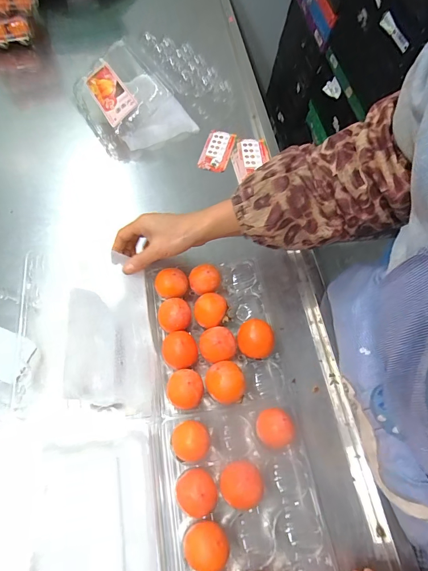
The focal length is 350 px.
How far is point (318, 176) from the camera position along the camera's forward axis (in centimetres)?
37.9

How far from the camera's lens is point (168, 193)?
1.886ft

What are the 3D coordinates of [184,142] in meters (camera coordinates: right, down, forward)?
(-0.058, -0.267, 0.643)

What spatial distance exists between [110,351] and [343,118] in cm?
113.8

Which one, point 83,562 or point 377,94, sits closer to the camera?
point 83,562

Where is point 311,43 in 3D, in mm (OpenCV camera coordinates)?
(336, -856, 1263)

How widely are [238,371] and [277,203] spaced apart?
0.624ft

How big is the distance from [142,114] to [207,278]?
326mm

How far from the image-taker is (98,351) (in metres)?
0.400

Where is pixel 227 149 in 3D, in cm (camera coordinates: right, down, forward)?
(2.1, -24.3, 62.4)

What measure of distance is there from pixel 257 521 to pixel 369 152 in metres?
0.389

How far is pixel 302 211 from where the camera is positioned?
394 mm

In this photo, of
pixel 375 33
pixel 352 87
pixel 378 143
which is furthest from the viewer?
pixel 352 87

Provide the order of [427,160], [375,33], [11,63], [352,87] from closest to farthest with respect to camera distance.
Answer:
[427,160] < [11,63] < [375,33] < [352,87]

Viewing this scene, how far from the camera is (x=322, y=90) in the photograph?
1.219 metres

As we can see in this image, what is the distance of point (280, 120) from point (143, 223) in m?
1.378

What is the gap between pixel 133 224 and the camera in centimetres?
43.4

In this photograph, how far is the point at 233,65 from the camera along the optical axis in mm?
921

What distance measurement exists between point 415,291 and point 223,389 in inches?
8.79

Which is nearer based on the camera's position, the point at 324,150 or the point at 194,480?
the point at 194,480

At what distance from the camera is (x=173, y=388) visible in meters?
0.394

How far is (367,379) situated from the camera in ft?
1.189

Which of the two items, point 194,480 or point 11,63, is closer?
point 194,480
